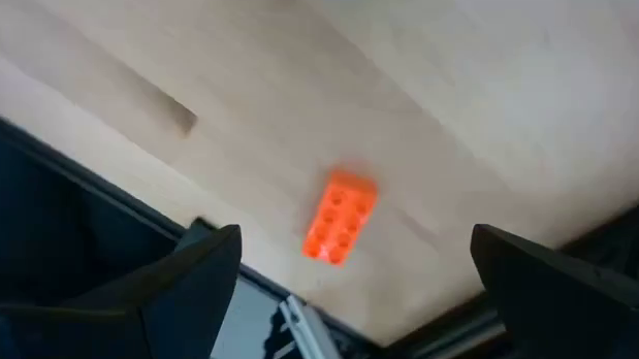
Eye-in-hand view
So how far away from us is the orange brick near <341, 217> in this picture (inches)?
Approx. 8.4 in.
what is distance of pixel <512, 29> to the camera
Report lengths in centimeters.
Approx. 16.1 cm.
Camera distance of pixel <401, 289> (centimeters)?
Approx. 26.5 cm.
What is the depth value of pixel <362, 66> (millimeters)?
Approx. 180 mm.
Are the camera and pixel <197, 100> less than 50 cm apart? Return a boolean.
True
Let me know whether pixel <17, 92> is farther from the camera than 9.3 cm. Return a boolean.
True
